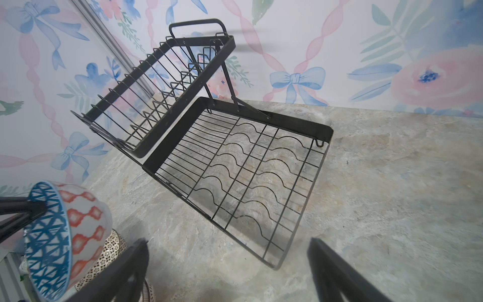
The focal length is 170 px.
Which direction and how far sideways to align the fingertips with the black dish rack near (287, 122), in mm? No need to be exact. Reply in plain English.
=> The arm's lateral step to align the jaws with the black dish rack near (287, 122) is 151 millimeters right.
200 millimeters forward along the gripper axis — would that still leave it short of the point near (49, 235)?
=> No.
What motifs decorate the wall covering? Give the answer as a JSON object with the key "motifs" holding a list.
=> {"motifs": ["flowers", "leaves", "bows", "ribbons"]}
In the direction the gripper is pointing, how far off is the black dish rack near (287, 122), in mm? No need to be exact. Reply in plain English.
=> For the fingertips to be even with the black dish rack near (287, 122), the arm must advance 342 millimeters.
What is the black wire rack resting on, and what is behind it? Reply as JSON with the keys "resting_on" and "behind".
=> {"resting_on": "mottled grey-beige surface", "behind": "patterned wall covering"}
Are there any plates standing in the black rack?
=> No, the black rack is empty.
